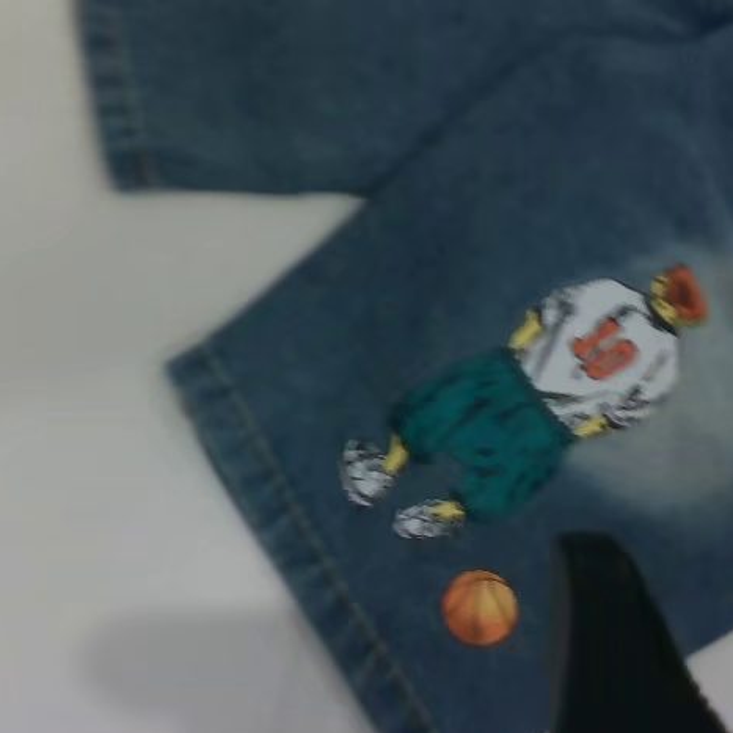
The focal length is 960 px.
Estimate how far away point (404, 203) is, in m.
0.402
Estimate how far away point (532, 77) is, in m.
0.415
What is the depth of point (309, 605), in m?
0.364
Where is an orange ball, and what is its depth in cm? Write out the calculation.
Position in the image: (479, 600)
Opposite edges: (443, 609), (517, 609)
Span in pixels = 517 - 443 = 74 px
True span ≈ 2.9 cm
Depth = focal length × true span / span in pixels = 960 × 2.9 / 74 = 37.6 cm
